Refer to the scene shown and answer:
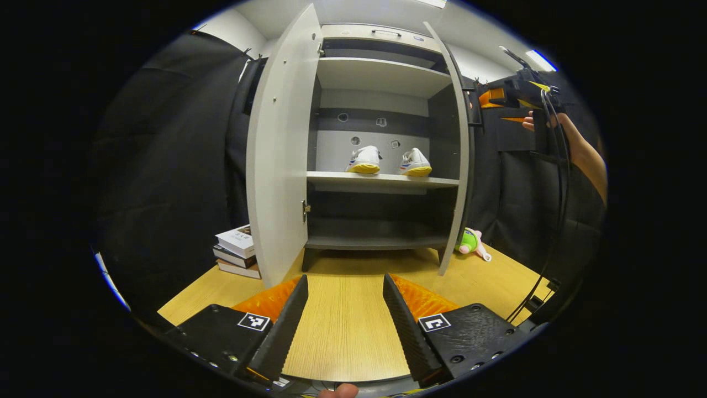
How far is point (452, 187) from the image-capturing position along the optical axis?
527 mm

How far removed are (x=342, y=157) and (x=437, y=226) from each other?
49.6 cm

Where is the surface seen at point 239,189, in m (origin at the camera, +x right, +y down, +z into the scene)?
(-0.589, -0.073, 0.785)

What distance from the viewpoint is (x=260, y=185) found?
21.6 cm

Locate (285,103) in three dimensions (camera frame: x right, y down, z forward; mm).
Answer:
(-121, -204, 257)

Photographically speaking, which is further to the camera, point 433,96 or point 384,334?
point 433,96

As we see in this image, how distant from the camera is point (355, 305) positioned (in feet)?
1.23

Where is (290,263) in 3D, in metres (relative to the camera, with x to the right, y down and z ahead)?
(-0.133, 0.151, 0.342)

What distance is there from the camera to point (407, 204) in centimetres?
76.0

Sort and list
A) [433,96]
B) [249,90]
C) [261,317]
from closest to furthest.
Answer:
[261,317] → [433,96] → [249,90]

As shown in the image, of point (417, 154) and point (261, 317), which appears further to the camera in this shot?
point (417, 154)

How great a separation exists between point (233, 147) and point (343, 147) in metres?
0.58

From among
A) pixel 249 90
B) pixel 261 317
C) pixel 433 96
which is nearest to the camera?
pixel 261 317

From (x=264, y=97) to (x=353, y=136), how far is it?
544mm

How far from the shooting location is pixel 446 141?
542 millimetres

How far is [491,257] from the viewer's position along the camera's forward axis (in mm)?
541

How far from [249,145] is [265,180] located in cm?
6.5

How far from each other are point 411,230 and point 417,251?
0.16m

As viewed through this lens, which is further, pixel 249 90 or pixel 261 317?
pixel 249 90

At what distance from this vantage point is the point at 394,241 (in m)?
0.51

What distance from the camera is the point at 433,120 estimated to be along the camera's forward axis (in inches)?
24.11

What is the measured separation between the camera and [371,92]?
63.2 centimetres

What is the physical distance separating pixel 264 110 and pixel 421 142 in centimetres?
68.4
